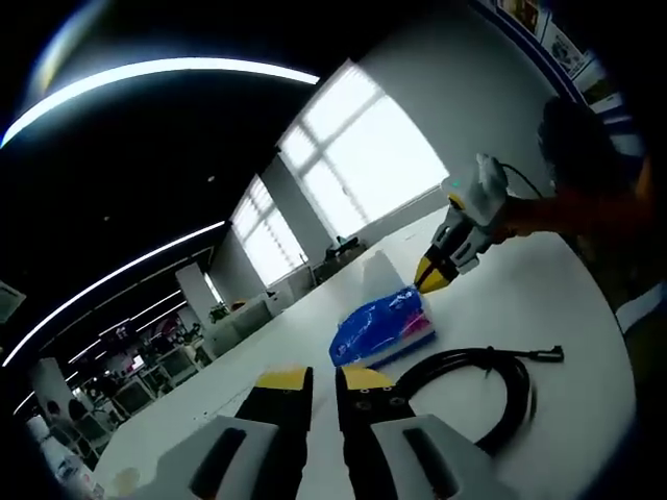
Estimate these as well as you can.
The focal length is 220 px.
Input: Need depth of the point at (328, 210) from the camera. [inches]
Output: 118.3 inches
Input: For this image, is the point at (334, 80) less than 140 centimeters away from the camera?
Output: no
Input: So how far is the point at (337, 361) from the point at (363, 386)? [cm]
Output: 19.9 centimeters
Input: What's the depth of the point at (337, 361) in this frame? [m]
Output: 0.267 meters
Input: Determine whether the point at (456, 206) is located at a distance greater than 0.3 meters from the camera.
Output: no
